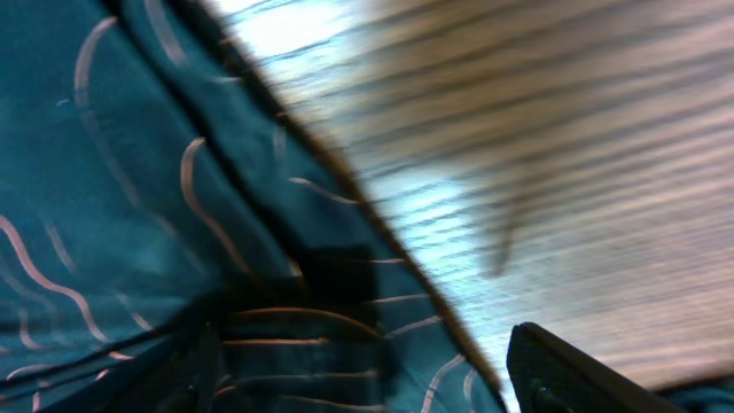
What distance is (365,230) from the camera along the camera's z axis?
0.316 feet

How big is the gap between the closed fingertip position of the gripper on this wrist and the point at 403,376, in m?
0.035

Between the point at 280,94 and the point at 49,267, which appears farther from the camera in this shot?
the point at 49,267

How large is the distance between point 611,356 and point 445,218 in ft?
0.279

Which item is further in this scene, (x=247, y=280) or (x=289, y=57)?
(x=247, y=280)

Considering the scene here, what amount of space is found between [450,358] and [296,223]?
6.7 cm

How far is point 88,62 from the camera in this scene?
0.073 metres

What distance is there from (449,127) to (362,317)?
50 mm

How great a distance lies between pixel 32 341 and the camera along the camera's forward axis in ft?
0.374

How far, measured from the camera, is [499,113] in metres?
0.081

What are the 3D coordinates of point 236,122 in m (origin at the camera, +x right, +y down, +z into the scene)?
(-0.027, -0.018, 0.080)

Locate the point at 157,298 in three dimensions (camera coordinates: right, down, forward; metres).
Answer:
(-0.061, 0.028, 0.110)

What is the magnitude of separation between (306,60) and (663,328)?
135 millimetres

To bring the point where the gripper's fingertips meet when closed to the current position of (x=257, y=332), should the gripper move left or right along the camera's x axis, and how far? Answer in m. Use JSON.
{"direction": "left", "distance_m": 0.027}

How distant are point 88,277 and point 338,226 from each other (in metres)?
0.076

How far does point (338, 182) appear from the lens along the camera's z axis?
0.092m

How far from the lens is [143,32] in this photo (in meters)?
0.071

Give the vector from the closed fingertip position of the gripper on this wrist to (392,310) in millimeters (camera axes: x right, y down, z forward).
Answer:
(9, -4, 15)

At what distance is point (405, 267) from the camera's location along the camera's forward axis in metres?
0.105

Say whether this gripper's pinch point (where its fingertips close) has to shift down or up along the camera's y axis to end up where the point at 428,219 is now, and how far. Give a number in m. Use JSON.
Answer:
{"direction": "up", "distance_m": 0.031}

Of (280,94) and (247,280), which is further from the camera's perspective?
(247,280)

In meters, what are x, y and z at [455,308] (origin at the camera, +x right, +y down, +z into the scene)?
(0.029, 0.032, 0.116)

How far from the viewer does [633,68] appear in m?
0.075

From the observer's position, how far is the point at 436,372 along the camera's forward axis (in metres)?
0.121

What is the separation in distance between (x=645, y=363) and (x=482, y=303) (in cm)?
6.7
